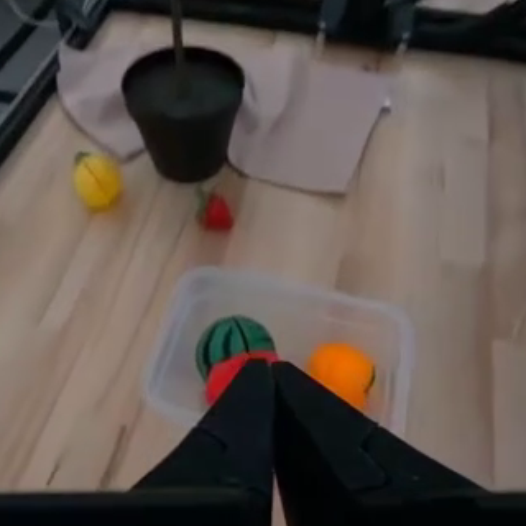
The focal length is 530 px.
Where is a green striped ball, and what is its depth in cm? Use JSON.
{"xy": [235, 336], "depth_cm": 40.0}
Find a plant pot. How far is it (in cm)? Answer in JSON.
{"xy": [183, 114], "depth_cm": 50.6}
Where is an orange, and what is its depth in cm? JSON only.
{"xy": [341, 367], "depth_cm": 39.7}
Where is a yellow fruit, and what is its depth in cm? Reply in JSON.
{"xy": [96, 171], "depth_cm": 53.1}
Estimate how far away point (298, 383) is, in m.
0.092
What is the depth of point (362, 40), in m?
0.706
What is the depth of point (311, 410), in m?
0.081
